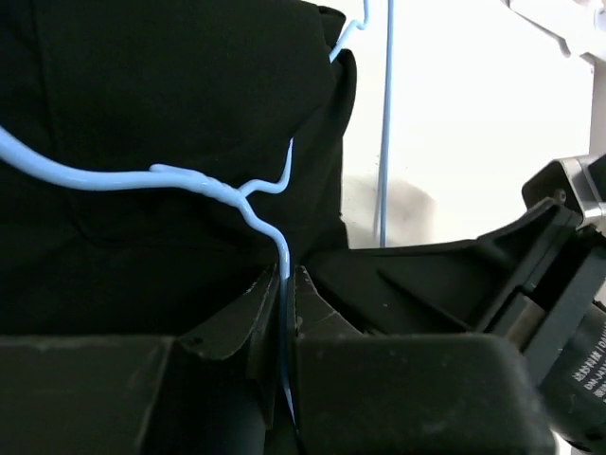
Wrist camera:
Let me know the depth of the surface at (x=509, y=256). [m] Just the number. 0.163
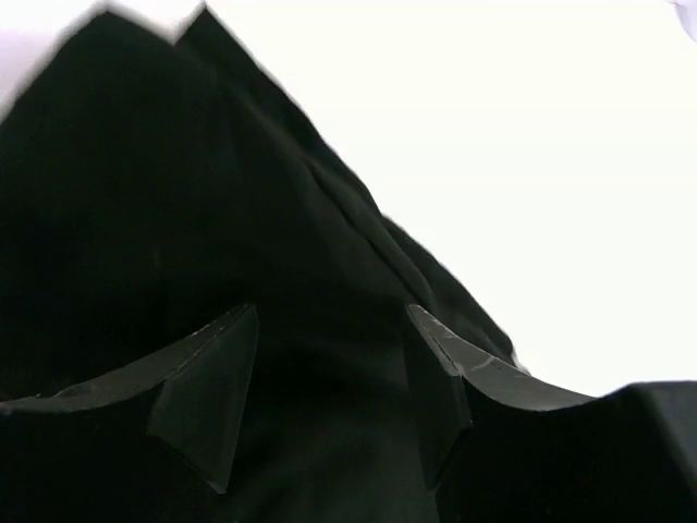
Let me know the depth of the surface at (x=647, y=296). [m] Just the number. 0.237
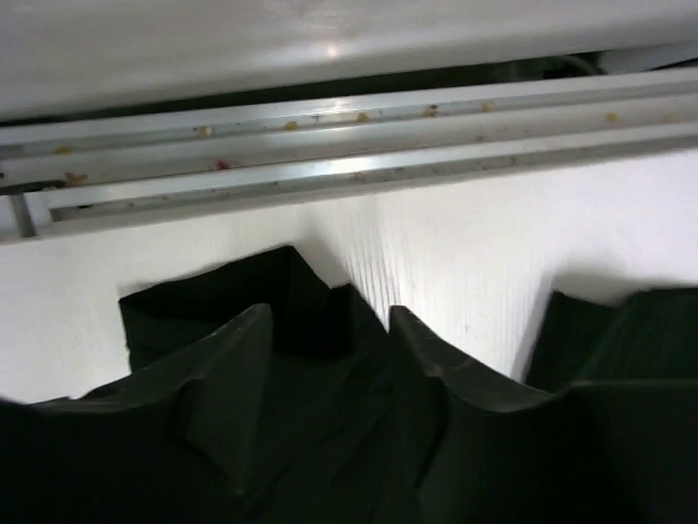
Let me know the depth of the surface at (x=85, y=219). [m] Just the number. 0.257
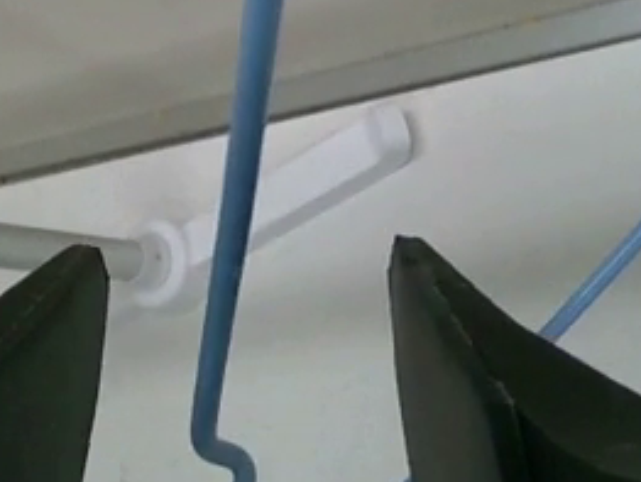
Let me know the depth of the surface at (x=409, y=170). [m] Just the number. 0.527
